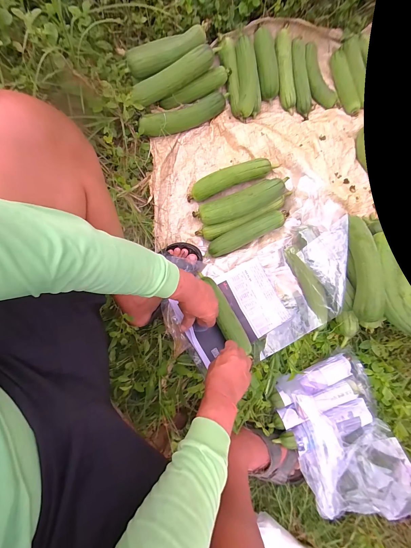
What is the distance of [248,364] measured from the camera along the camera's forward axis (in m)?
0.47

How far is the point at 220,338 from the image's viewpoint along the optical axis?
23.71 inches

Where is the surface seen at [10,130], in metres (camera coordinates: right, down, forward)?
(-0.207, -0.152, 0.251)

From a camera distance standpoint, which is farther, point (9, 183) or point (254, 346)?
point (254, 346)

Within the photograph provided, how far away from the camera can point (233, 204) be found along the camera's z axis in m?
0.61

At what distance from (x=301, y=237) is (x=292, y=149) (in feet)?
0.85

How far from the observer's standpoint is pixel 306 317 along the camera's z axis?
1.994 ft

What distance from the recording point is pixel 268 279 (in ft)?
1.99

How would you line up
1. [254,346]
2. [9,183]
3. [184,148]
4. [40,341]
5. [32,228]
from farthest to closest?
[184,148] → [254,346] → [40,341] → [9,183] → [32,228]

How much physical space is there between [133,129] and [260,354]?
27.88 inches

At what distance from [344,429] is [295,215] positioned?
534mm

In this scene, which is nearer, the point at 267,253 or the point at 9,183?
the point at 9,183

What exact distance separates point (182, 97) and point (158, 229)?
0.41 meters

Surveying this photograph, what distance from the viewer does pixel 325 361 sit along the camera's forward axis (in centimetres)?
61.0

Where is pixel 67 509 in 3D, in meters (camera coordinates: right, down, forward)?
(-0.165, 0.282, 0.282)

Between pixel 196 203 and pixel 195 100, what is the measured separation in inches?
12.93

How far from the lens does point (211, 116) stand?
723mm

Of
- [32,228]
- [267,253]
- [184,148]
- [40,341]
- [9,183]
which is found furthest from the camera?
[184,148]

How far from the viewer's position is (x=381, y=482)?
510 millimetres

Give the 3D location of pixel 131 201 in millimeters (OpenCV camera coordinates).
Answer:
(-206, -199, 653)

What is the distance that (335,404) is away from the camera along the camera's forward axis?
580 mm

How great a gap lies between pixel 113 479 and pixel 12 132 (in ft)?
1.43

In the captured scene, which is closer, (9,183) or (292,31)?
(9,183)
